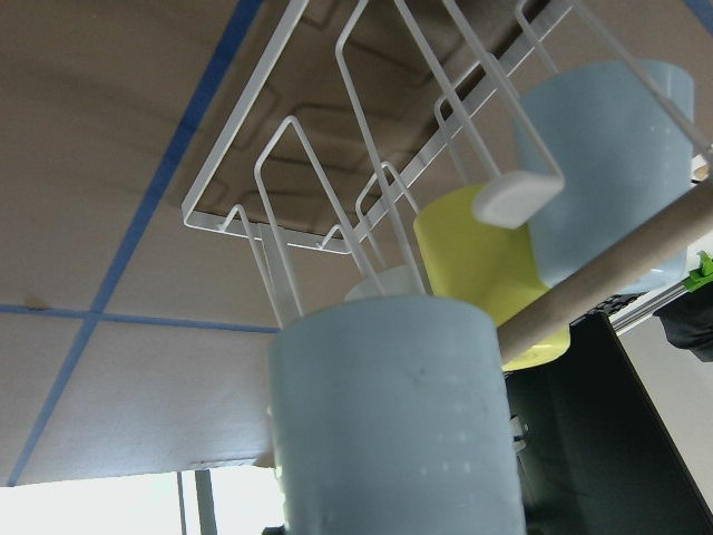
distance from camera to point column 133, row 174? about 297 millimeters
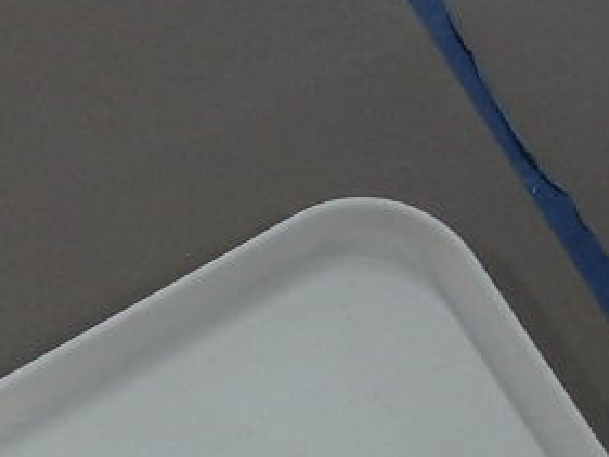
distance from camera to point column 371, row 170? about 287 millimeters
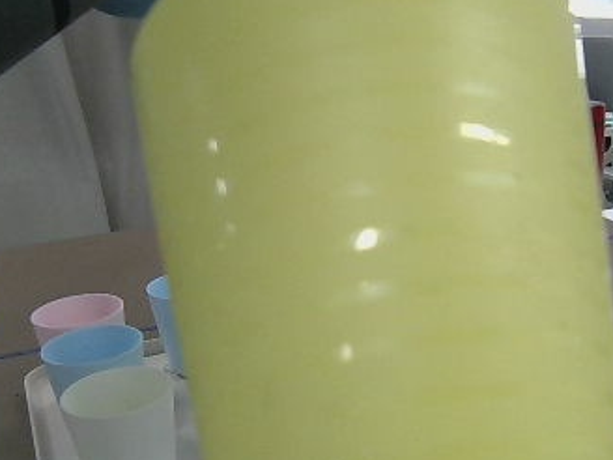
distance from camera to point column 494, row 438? about 114 millimeters
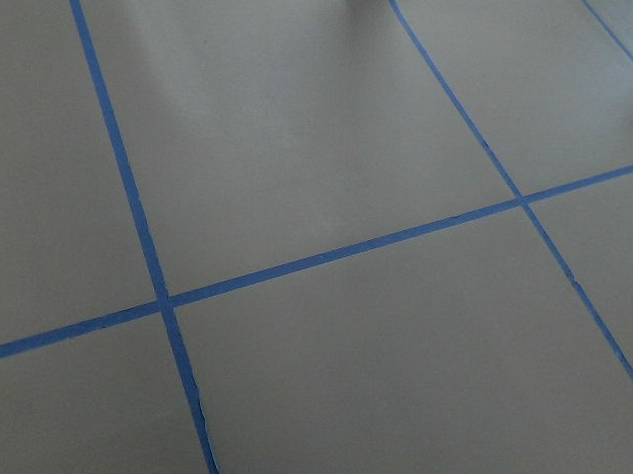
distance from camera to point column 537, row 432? about 406 millimeters
